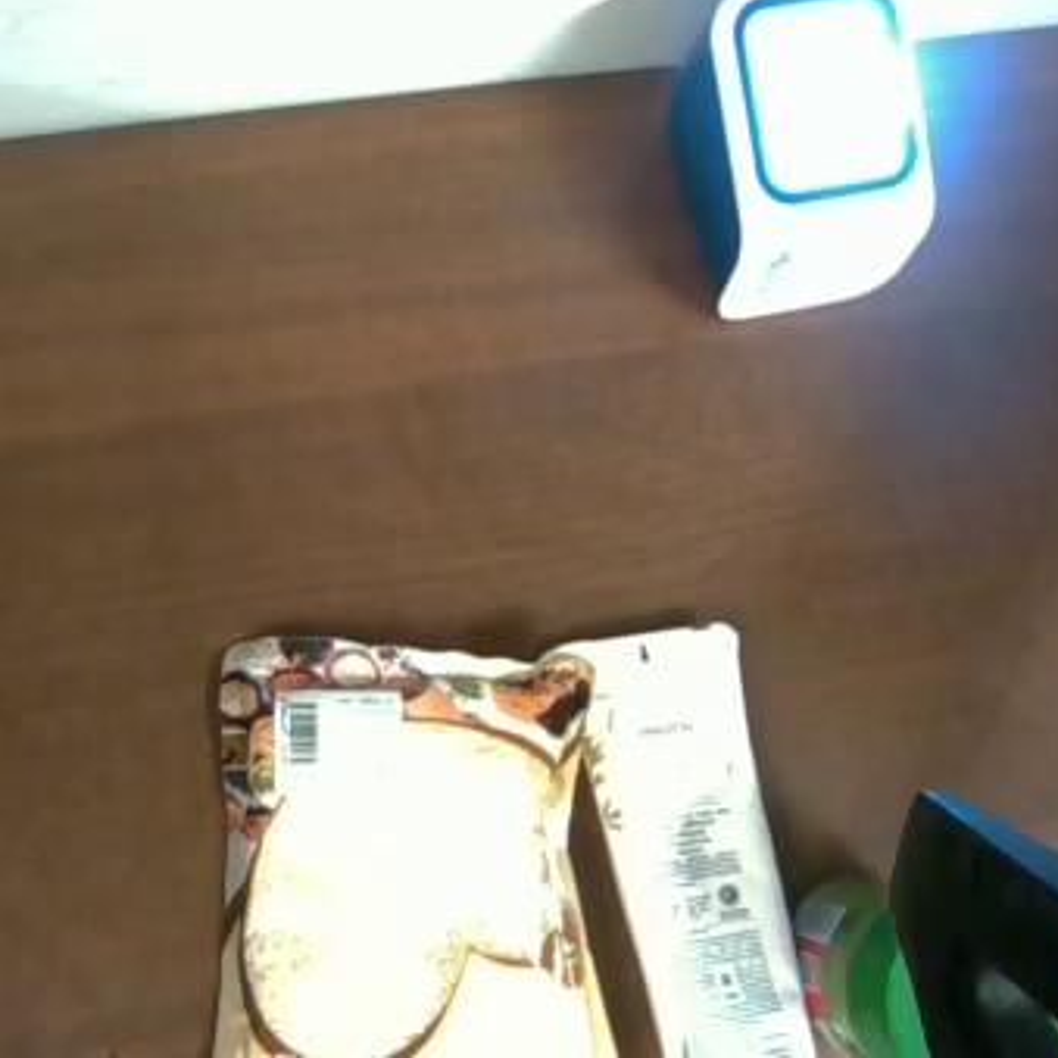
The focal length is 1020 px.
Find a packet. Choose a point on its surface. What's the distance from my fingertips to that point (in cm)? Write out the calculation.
Where the fingertips would meet: at (390, 858), depth ≈ 9.5 cm
Packet: at (407, 950), depth ≈ 37.2 cm
Forward = object depth − fingertip depth = 37.2 − 9.5 = 27.7 cm
Right of the fingertips ≈ 0.3 cm
Down from the fingertips ≈ 13.2 cm
Distance = √(forward² + right² + down²) = √(27.7² + 0.3² + 13.2²) = 30.7 cm
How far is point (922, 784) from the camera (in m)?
0.42
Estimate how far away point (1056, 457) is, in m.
0.47
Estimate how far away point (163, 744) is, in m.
0.41
